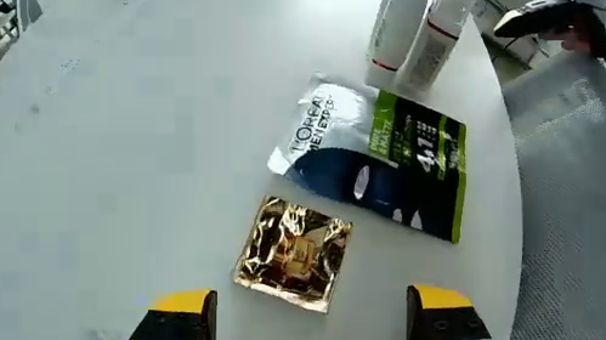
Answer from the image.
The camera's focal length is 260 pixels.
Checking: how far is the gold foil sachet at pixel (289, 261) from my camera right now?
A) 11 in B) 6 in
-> B) 6 in
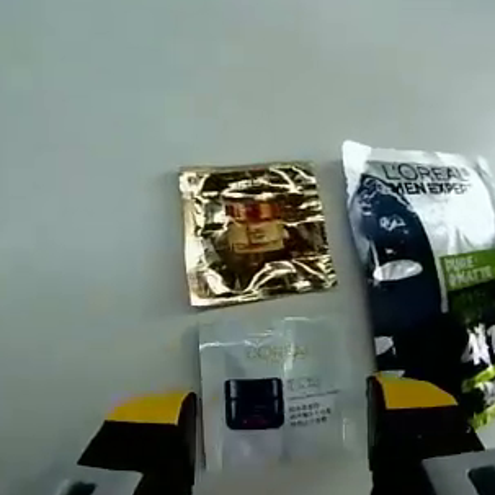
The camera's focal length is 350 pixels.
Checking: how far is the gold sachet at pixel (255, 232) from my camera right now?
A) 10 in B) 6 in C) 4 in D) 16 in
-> B) 6 in
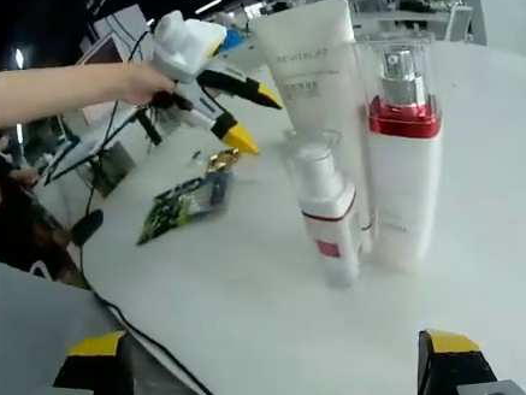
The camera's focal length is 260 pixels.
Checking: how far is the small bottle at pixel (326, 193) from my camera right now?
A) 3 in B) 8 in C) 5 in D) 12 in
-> C) 5 in
